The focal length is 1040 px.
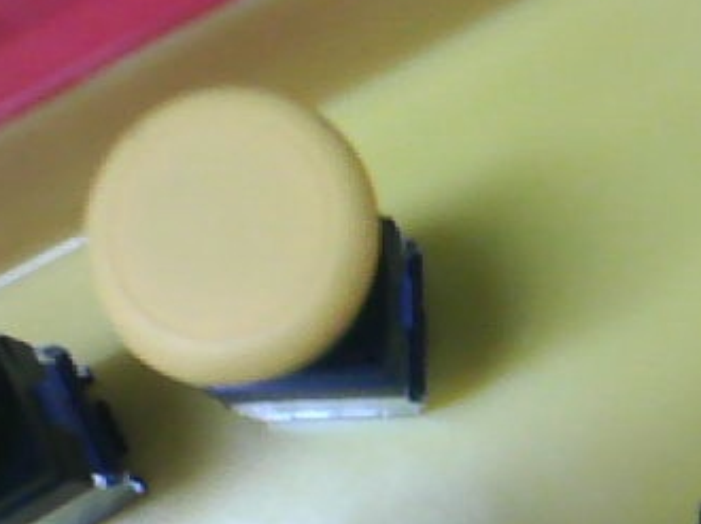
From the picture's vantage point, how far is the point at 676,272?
0.655ft

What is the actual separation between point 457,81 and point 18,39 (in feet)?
0.280

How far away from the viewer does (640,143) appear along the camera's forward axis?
0.208 m

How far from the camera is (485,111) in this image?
0.214 m

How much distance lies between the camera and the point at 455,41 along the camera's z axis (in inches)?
8.61

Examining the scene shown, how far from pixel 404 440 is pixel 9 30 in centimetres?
12.5

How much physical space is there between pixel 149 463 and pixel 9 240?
0.055 metres

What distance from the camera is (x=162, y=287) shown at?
13.4 cm

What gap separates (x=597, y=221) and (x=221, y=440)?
0.086 meters

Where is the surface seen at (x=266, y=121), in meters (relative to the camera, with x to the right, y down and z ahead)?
(-0.011, -0.018, 0.137)

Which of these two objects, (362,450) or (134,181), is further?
(362,450)

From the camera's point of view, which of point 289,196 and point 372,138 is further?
point 372,138

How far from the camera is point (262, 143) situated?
0.447 feet

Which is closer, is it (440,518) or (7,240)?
(440,518)

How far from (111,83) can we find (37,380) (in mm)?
57

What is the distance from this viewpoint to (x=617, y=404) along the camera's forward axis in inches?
7.67

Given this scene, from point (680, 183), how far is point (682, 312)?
0.026 metres

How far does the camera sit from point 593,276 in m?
0.202

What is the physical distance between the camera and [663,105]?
0.685 ft

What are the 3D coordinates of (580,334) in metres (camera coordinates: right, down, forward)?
(0.044, 0.014, 0.200)

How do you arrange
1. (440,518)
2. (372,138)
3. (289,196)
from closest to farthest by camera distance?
(289,196) → (440,518) → (372,138)

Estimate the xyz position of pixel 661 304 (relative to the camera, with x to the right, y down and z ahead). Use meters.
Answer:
(0.060, 0.008, 0.198)

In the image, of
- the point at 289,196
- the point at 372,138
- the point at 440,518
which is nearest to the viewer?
the point at 289,196
